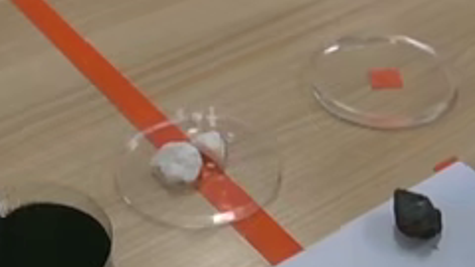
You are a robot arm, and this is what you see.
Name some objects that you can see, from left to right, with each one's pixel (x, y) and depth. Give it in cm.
white rock: [175, 165]; 42.0 cm
white rock: [212, 145]; 43.4 cm
clear petri dish: [250, 177]; 43.2 cm
clear petri dish: [380, 82]; 49.1 cm
black rock: [416, 216]; 38.7 cm

